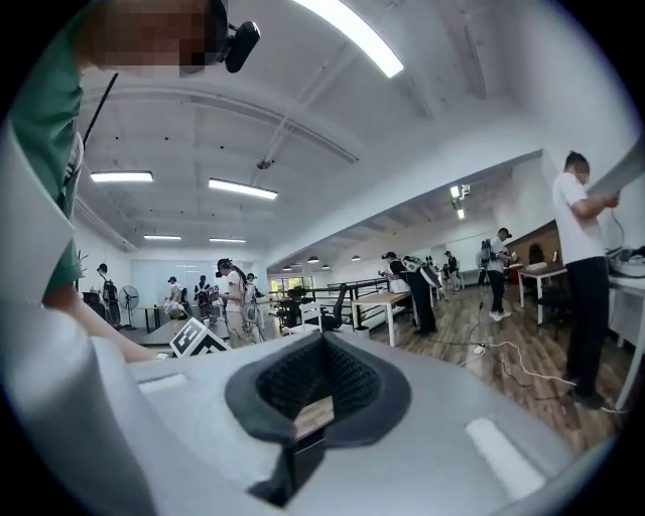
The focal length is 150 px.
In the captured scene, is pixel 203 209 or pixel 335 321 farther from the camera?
pixel 203 209

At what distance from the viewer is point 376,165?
2.440 m

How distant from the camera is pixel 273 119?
1.705m

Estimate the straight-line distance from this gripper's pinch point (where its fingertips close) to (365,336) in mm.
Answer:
2730

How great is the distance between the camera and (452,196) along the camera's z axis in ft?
10.569

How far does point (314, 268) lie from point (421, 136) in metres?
4.844

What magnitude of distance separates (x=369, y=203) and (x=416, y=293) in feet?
5.936

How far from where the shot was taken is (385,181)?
7.645ft

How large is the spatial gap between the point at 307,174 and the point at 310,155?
0.584m

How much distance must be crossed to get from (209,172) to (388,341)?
4.934 m

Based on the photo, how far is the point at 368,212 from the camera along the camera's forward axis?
2.612 meters

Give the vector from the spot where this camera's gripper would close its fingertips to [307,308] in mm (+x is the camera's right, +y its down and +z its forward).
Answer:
(-256, 742, 2117)

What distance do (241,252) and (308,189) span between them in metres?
3.639

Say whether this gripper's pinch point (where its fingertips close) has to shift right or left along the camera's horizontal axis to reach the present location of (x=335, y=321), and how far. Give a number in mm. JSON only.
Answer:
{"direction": "right", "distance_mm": 195}

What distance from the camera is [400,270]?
8.521 ft

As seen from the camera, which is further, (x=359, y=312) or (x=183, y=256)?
(x=183, y=256)

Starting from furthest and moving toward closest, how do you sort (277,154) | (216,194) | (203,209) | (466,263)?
(466,263), (203,209), (216,194), (277,154)

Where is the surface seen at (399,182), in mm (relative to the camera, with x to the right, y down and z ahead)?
(1194, -1188, 2139)

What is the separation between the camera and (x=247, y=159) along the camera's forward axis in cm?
252.9

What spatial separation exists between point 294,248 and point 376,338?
3.244 meters

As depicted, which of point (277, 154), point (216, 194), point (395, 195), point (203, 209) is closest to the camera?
point (395, 195)

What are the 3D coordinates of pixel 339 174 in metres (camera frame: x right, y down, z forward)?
(0.314, -1.842, 3.136)

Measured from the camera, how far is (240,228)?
551.3 centimetres

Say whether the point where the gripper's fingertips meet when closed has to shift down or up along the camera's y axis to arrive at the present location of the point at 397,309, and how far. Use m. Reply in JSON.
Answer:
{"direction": "down", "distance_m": 1.460}

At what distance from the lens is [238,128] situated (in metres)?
1.821

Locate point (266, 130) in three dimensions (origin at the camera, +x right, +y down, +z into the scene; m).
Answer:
(-0.975, -2.107, 1.987)

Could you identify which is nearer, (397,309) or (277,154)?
(277,154)
